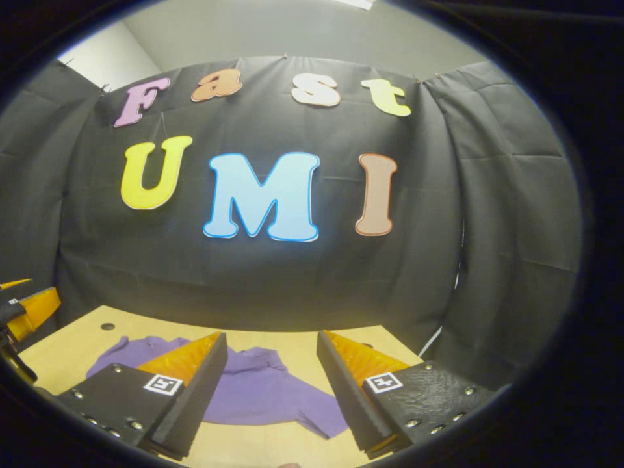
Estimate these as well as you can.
Next, the distance between the shirt at (260, 396) and the spot at pixel (275, 93). Report lengths in cm.
Roughly 104 cm.
Next, the distance between the spot at pixel (401, 255) and the spot at pixel (321, 280). Report lengths in cm.
Roughly 31 cm.
Next, the distance between the spot at pixel (255, 312) and the spot at pixel (303, 314). Report lengths in cm.
Roughly 16 cm.
Next, the distance between the spot at pixel (368, 231) and the spot at pixel (289, 376). Report lengths in cm.
Roughly 52 cm.
